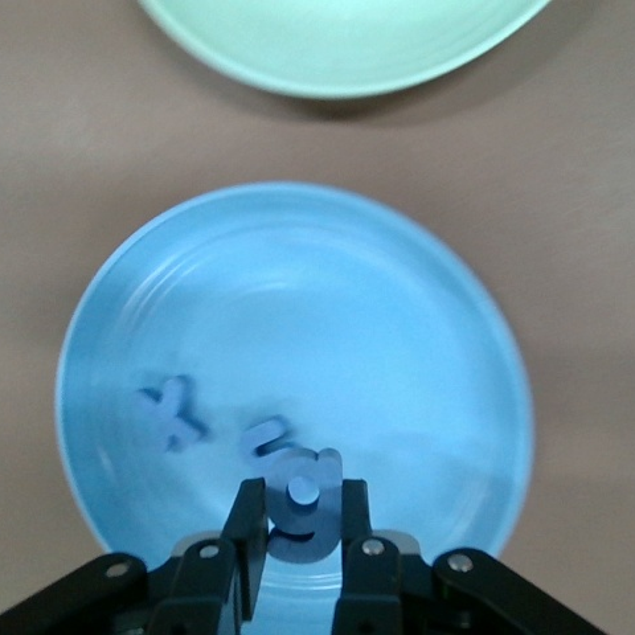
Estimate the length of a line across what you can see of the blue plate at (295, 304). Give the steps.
Physical size ~ 19.5 cm
Edge pixels: (59, 378), (523, 367)
Apparent size = sqrt((523 - 59)**2 + (378 - 367)**2) = 464 px
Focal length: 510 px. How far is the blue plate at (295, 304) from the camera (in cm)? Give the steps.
Depth = focal length * physical size / apparent size = 510 * 19.5 / 464 = 21.4 cm
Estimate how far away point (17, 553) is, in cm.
26.9
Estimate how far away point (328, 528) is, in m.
0.142
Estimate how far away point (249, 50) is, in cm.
19.8
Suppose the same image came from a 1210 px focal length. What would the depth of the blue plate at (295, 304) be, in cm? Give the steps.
Depth = focal length * physical size / apparent size = 1210 * 19.5 / 464 = 50.9 cm
